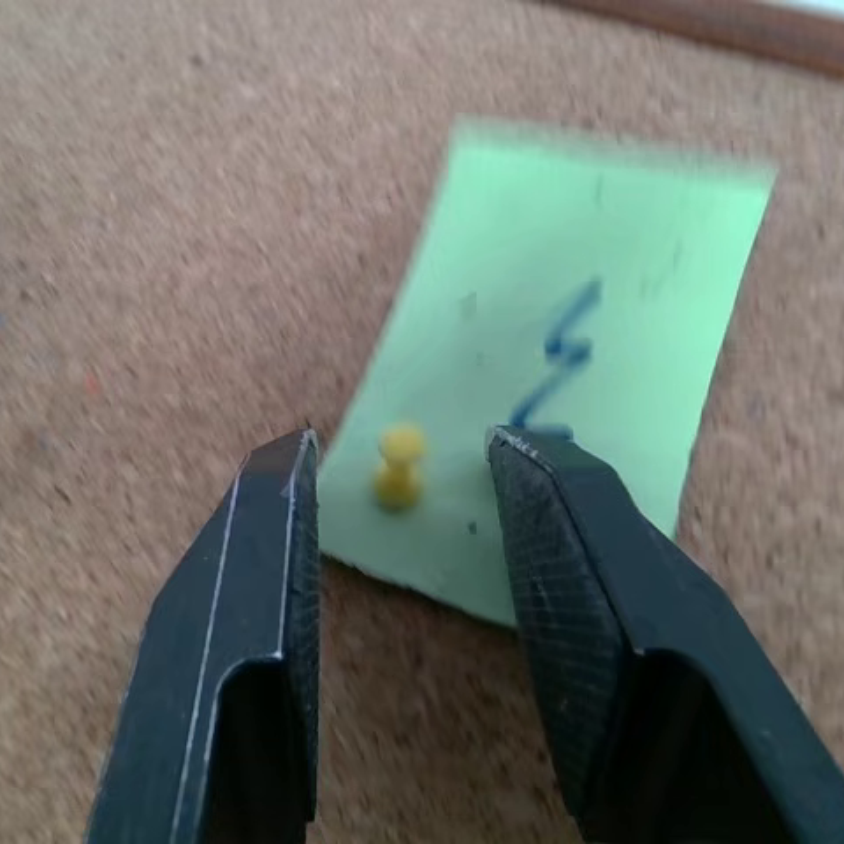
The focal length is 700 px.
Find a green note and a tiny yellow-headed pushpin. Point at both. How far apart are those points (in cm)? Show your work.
Green note: pixel (565, 247), depth ≈ 12.7 cm
Tiny yellow-headed pushpin: pixel (403, 440), depth ≈ 11.0 cm
Offset in the image plane ≈ 4.7 cm
Depth offset = 12.7 - 11.0 = 1.7 cm
Straight-line distance = √(offset in the image plane² + depth offset²) = √(4.7² + 1.7²) = 5.0 cm
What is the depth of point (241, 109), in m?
0.162
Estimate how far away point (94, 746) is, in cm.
9.5
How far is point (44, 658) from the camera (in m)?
0.102
